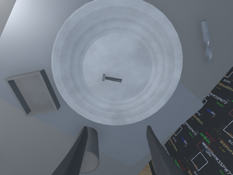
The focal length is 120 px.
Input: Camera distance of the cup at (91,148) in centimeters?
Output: 26.2
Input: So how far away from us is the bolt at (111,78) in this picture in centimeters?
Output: 26.3
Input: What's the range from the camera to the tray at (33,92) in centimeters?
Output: 27.8
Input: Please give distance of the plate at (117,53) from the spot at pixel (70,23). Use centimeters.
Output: 9.8
